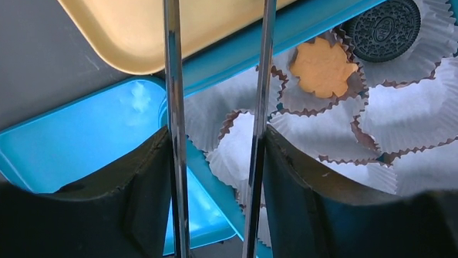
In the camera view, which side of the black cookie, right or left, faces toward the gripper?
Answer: left
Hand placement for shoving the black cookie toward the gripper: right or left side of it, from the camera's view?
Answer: right
